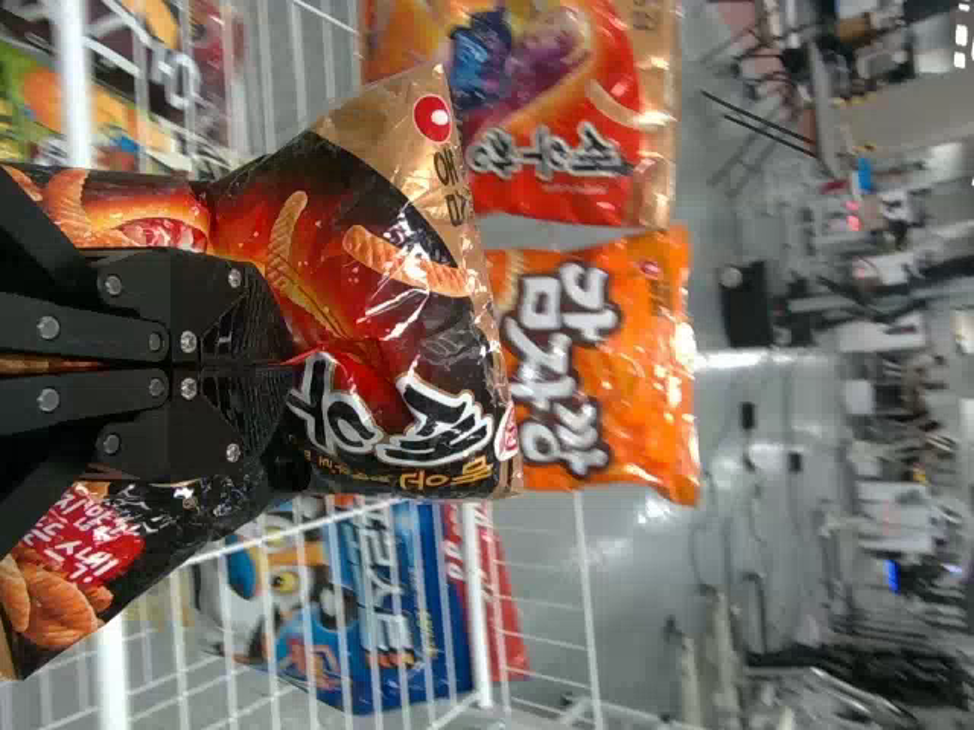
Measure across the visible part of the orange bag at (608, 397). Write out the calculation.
True size ~ 13.7 cm
Endpoints: (588, 250), (620, 480)
Size in the image = sqrt((620 - 588)**2 + (480 - 250)**2) = 232 px
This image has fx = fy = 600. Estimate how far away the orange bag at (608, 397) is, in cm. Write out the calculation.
Distance = focal length * true size / size in the image = 600 * 13.7 / 232 = 35.4 cm
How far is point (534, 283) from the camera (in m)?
0.348
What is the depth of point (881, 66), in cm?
535.2
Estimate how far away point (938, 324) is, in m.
5.068
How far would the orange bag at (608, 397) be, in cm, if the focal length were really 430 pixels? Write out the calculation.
Distance = focal length * true size / size in the image = 430 * 13.7 / 232 = 25.4 cm
